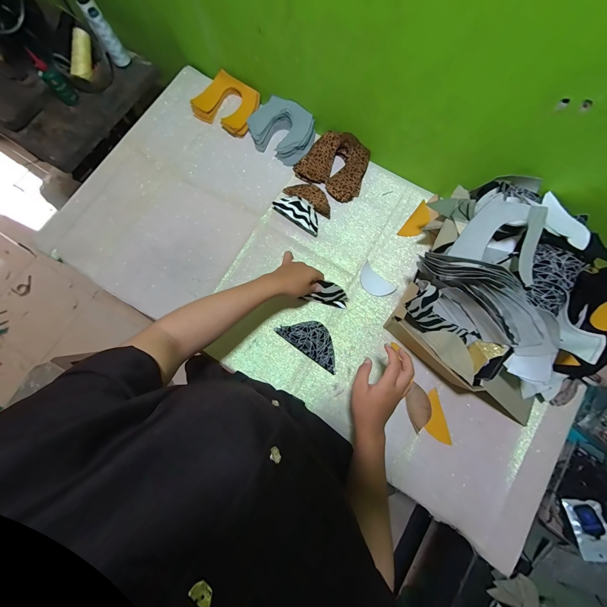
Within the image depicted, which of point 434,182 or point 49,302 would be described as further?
point 49,302

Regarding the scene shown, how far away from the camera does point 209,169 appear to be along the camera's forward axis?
0.68 metres

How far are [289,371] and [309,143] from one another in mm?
543

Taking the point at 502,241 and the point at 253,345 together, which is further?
the point at 253,345

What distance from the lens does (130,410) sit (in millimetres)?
219

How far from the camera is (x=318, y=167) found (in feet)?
2.12

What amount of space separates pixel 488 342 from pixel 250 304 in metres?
0.41

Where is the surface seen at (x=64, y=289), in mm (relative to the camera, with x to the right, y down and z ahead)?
(-1191, -70, 1348)

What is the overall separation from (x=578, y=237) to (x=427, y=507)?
549 millimetres

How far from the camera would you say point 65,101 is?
2.284ft

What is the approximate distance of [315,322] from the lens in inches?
22.79

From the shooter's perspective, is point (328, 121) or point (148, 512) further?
point (328, 121)

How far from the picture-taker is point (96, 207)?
0.65 m

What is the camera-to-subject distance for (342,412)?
55.5 centimetres

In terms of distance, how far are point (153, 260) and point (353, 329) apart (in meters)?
0.48

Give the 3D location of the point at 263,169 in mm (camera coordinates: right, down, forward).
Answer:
(-100, -332, 674)

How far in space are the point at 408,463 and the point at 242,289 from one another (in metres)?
0.46

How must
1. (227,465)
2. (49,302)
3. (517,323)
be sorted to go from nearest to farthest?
1. (227,465)
2. (517,323)
3. (49,302)

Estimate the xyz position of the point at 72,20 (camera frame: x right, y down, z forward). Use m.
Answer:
(-0.570, -0.696, 0.668)

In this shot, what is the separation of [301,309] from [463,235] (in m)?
0.33

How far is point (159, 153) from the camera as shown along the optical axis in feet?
2.22

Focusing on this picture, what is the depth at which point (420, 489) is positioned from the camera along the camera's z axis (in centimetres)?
52.5

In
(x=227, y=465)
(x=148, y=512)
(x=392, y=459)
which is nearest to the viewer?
(x=148, y=512)
